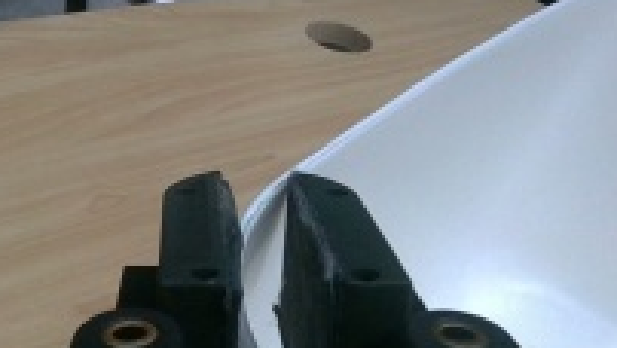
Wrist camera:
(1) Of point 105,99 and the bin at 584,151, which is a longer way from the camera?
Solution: It would be point 105,99.
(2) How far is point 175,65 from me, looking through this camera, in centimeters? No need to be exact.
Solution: 43 cm or so.
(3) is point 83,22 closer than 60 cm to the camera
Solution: yes
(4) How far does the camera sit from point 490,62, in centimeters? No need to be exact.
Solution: Somewhere near 22 cm.
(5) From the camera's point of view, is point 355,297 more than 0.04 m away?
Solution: yes
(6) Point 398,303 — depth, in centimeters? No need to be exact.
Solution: 8 cm, roughly.
